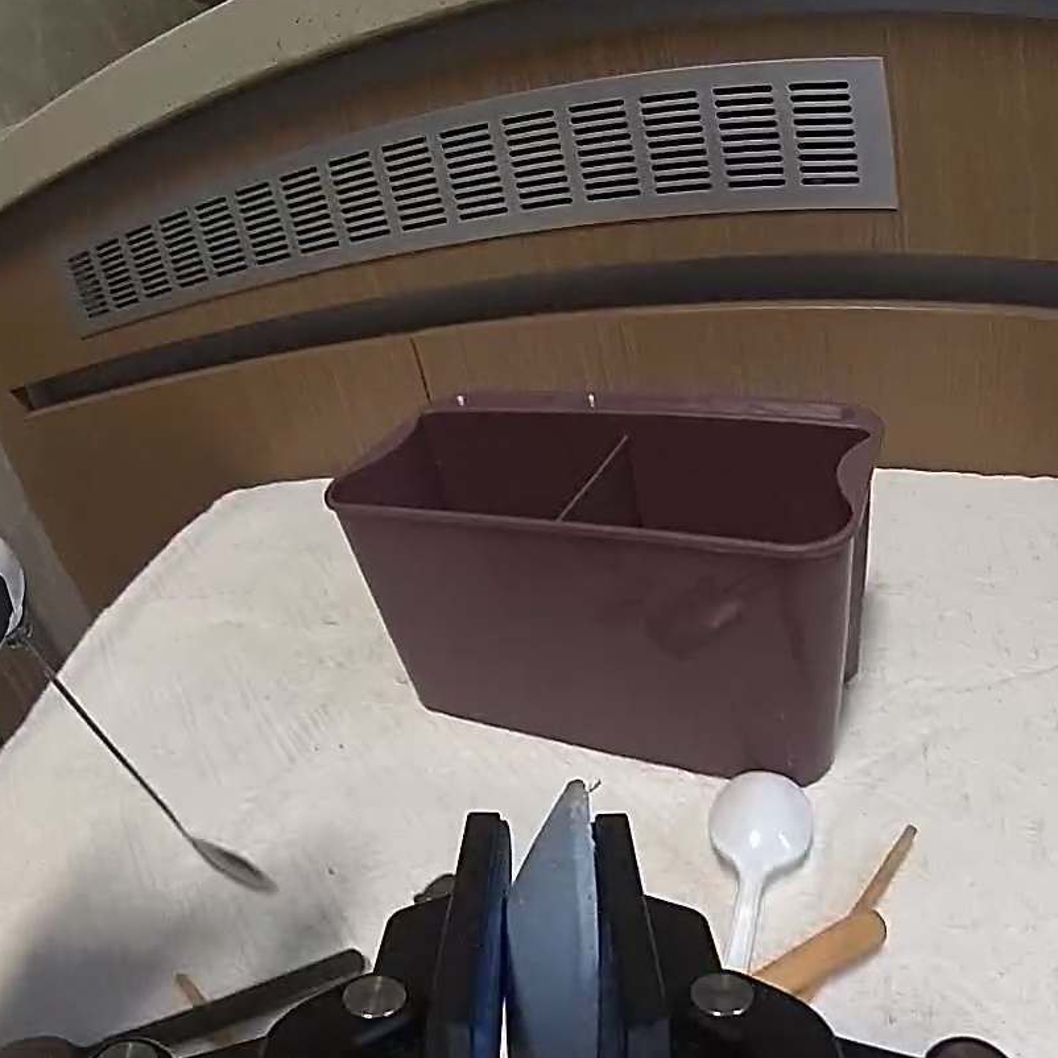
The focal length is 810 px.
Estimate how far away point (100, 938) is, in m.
0.273
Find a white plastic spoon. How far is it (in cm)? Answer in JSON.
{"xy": [760, 840], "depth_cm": 24.3}
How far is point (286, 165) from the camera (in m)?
0.413
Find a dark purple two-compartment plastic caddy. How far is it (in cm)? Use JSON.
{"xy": [619, 629], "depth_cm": 25.8}
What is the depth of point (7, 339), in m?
0.574
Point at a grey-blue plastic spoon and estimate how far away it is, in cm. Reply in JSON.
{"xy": [553, 959], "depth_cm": 8.9}
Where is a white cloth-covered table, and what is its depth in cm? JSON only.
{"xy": [949, 656], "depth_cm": 30.3}
